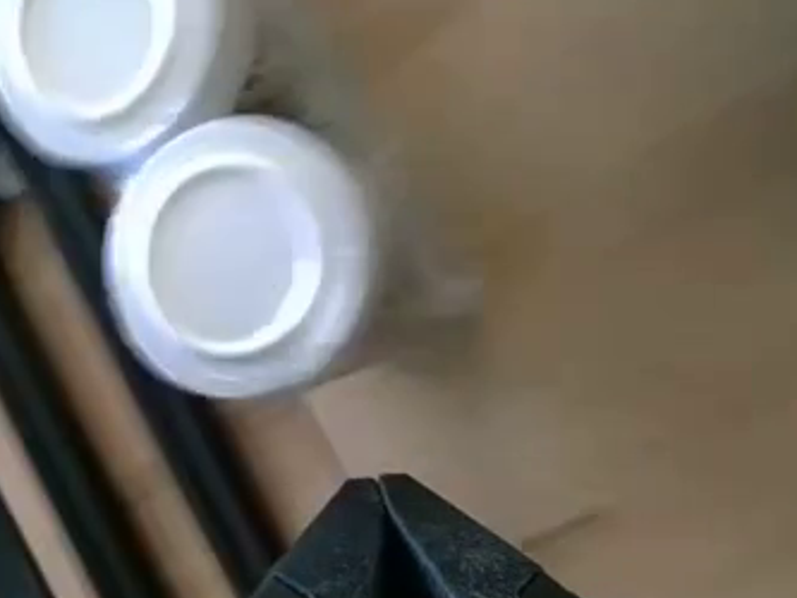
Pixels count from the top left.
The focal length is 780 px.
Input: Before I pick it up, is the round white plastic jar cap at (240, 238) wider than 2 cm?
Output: yes
